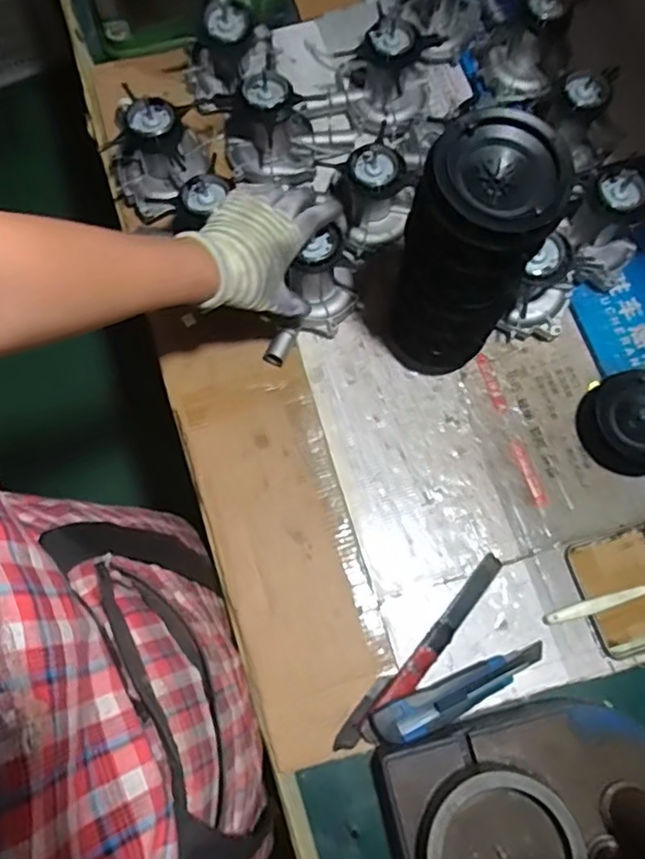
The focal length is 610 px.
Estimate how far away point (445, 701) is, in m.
0.56
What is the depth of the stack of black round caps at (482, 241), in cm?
56.2
